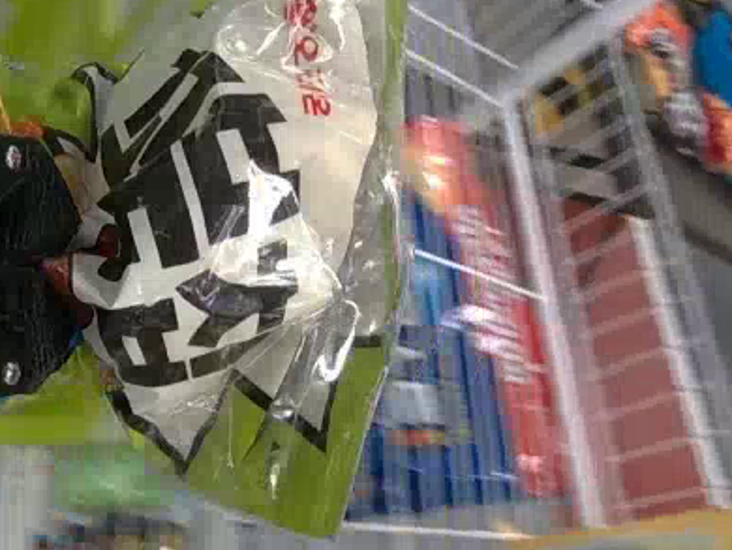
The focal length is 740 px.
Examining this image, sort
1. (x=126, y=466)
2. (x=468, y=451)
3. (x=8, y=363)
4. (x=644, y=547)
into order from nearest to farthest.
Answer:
(x=8, y=363), (x=644, y=547), (x=468, y=451), (x=126, y=466)

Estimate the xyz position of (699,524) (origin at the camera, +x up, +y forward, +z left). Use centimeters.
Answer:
(-10.9, 32.8, -14.4)

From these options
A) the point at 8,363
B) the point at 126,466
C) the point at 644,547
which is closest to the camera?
the point at 8,363

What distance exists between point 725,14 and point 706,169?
20.15 inches

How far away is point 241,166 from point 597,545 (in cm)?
28.2

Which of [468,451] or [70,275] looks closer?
[70,275]

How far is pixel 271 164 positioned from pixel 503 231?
381 mm

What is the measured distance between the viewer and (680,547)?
0.327m

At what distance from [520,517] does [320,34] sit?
35.8 cm

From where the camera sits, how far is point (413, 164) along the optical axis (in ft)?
1.695

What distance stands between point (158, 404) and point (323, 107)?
0.257 feet

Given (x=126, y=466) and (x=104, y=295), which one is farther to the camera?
(x=126, y=466)

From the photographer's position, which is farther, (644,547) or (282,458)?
(644,547)

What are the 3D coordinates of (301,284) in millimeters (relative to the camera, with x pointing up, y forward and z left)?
(-2, 166, 15)

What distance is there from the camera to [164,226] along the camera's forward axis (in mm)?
158

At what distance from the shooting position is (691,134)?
1.243m

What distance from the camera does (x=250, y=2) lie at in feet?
0.581

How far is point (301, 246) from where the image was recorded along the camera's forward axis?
0.166 metres

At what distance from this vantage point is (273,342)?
16.8cm

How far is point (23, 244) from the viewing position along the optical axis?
5.98 inches

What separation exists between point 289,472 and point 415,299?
12.29 inches

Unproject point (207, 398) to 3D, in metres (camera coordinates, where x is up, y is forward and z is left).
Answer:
(-0.028, 0.168, 0.036)

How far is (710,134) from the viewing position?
130.0 cm
